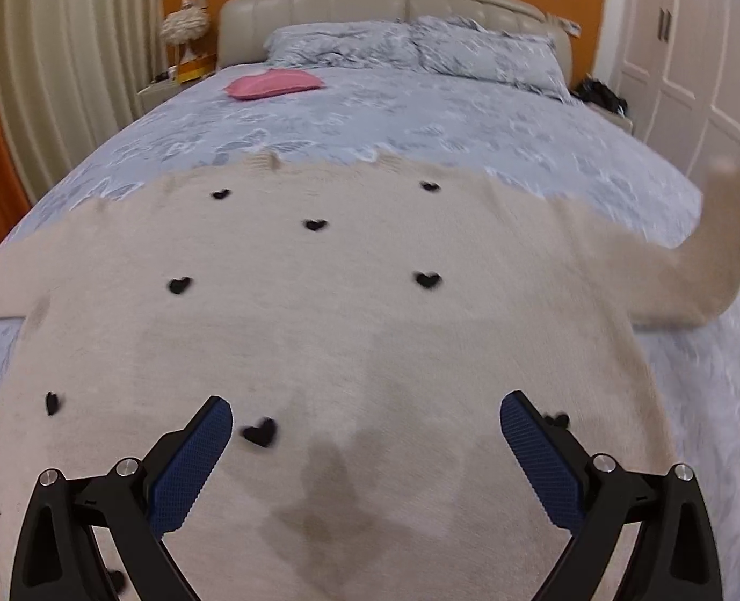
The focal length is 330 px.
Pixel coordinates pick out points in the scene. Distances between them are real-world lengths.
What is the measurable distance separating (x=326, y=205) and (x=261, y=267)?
99 mm

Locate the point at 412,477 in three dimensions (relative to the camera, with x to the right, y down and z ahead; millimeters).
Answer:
(21, 87, 146)

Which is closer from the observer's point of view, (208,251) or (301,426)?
(301,426)

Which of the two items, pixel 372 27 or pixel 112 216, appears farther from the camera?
pixel 372 27

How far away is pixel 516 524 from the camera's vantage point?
0.415ft

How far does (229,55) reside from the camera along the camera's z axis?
119.0 centimetres

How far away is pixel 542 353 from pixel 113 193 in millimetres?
535

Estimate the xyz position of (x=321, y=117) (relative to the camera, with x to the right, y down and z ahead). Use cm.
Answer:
(-8.7, -33.6, 53.8)

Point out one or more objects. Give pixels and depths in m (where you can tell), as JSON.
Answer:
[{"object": "beige sweater", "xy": [311, 326], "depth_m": 0.207}, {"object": "pink cushion", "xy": [274, 85], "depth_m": 0.663}, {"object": "headboard", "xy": [392, 9]}]

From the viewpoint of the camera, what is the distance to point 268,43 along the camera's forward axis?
3.643ft

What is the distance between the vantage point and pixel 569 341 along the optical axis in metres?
0.203

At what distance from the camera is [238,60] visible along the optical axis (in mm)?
1209

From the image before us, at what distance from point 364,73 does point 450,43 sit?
0.415 metres

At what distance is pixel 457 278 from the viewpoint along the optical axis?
0.797ft

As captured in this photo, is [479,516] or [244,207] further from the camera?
[244,207]

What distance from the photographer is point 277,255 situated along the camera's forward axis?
25.2 centimetres

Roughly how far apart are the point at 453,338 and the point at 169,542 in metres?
0.204

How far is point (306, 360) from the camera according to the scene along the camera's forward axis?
19.0 centimetres
